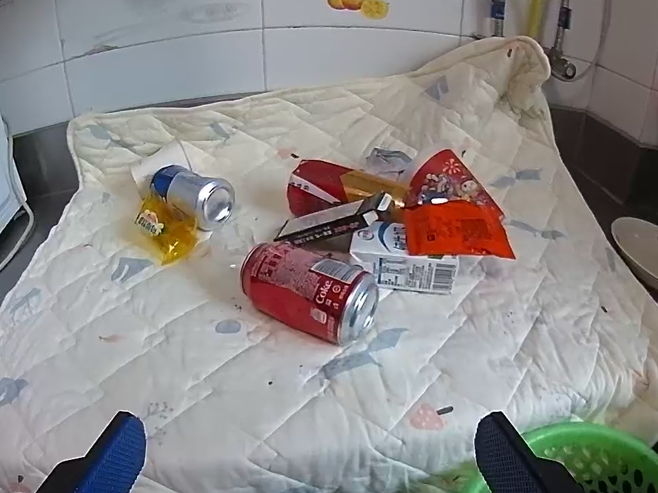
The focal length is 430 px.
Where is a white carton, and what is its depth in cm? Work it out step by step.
Position in the image: (378, 249)
Opposite edges: (350, 249), (458, 265)
Size in the image = √((458 − 350)² + (265 − 249)²) = 109 px
Physical size ≈ 10.6 cm
Distance from the camera = focal length × physical size / size in the image = 430 × 10.6 / 109 = 41.8 cm
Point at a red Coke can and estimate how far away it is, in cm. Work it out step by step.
Position in the image: (321, 296)
Opposite edges: (295, 328), (320, 254)
Size in the image = √((320 − 295)² + (328 − 254)²) = 78 px
Physical size ≈ 6.6 cm
Distance from the camera = focal length × physical size / size in the image = 430 × 6.6 / 78 = 36.4 cm
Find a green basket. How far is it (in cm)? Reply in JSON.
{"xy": [604, 460], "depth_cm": 33.2}
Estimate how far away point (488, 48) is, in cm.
50.6
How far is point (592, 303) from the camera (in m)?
0.403
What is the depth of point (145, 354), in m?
0.358
